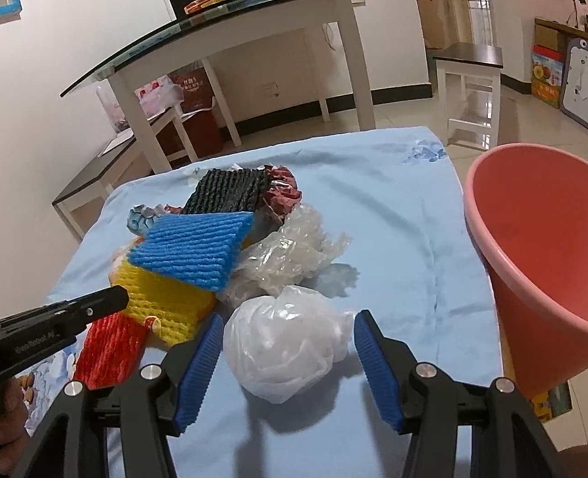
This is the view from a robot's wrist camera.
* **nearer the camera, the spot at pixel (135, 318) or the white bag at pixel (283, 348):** the white bag at pixel (283, 348)
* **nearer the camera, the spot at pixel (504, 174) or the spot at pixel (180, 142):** the spot at pixel (504, 174)
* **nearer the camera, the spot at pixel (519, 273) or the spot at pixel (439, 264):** the spot at pixel (519, 273)
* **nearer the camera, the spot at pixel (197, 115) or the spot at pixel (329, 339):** the spot at pixel (329, 339)
